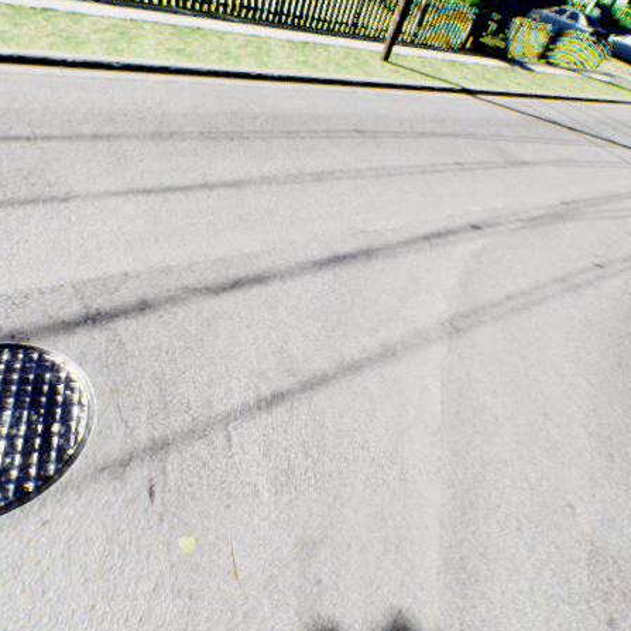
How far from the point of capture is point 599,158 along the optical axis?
1032 cm

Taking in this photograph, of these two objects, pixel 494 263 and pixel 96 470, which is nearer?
pixel 96 470

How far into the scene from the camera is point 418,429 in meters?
3.44

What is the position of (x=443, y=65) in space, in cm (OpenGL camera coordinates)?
(355, 700, -1244)

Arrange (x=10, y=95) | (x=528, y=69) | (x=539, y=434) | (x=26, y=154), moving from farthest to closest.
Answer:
(x=528, y=69)
(x=10, y=95)
(x=26, y=154)
(x=539, y=434)

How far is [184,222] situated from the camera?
434cm

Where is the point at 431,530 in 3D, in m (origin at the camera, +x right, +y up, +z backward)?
(0.71, -1.32, -2.93)

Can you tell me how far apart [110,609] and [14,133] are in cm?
468

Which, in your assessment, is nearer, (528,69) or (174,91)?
(174,91)

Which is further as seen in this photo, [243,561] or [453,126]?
[453,126]

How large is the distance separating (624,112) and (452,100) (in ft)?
29.9

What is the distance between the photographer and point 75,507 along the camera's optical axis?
2392mm

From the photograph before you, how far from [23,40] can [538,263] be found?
7661 mm

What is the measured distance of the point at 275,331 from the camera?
12.1 feet

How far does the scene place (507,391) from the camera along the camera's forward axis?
4023mm

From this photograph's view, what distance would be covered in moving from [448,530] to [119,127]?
5.37 meters

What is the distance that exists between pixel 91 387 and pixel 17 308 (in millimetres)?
874

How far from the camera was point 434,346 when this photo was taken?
414cm

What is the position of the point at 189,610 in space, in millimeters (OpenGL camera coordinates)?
(-620, -1431, -2256)

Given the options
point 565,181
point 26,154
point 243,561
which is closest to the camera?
point 243,561

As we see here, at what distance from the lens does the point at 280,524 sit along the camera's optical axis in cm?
267

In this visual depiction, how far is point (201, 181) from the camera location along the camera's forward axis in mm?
4948

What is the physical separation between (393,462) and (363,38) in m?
12.5
